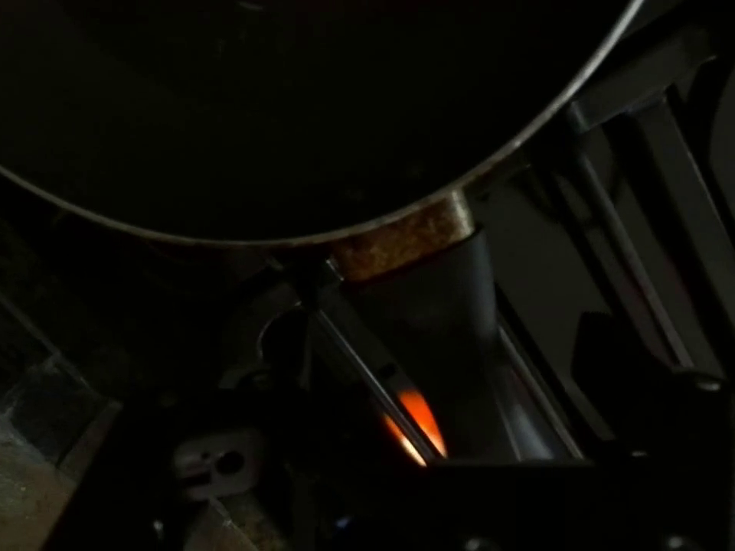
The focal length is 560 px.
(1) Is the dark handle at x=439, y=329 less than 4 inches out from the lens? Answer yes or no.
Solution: No.
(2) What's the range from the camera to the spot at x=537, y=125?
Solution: Approximately 5.2 inches.
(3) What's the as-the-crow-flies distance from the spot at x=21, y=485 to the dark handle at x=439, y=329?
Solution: Approximately 7.8 inches.
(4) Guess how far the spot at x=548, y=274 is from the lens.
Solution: Approximately 9.3 inches.
